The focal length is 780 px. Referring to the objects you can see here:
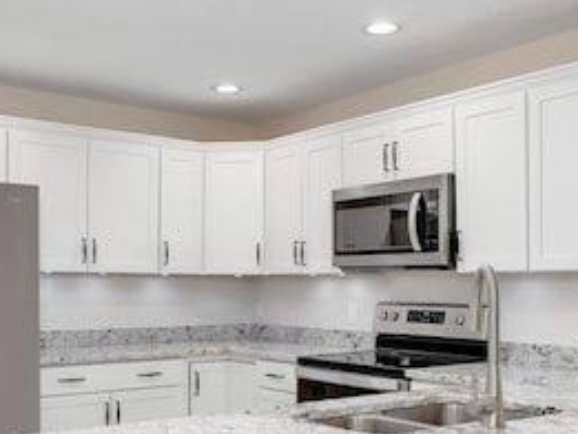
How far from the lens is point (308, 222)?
4.47 m

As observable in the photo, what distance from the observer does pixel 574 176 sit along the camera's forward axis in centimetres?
323

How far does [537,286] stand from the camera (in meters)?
3.67

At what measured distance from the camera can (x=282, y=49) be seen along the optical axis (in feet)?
12.6

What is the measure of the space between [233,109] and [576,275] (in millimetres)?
2471

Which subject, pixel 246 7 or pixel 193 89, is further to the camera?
pixel 193 89

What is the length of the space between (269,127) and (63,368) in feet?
7.71

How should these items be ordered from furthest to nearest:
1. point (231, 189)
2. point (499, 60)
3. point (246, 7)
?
1. point (231, 189)
2. point (499, 60)
3. point (246, 7)

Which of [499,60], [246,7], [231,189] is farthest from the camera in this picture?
[231,189]

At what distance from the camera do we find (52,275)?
446cm

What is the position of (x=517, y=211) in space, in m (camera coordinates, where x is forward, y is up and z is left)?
(3.43, 0.01, -0.97)

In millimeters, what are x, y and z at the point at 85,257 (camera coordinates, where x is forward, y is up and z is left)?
(4312, -235, 1152)

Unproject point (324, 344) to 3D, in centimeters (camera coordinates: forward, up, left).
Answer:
(474, -79, -21)

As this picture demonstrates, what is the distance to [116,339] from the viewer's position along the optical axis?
474 cm

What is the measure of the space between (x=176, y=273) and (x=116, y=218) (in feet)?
1.66

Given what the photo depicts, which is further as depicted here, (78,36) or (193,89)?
(193,89)

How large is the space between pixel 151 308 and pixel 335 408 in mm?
2886

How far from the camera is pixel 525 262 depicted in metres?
3.38

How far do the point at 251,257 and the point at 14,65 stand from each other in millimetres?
1741

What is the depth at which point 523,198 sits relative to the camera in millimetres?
3404

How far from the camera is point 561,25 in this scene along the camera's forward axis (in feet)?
11.7

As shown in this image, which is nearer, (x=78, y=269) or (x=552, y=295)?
(x=552, y=295)

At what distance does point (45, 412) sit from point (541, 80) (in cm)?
278
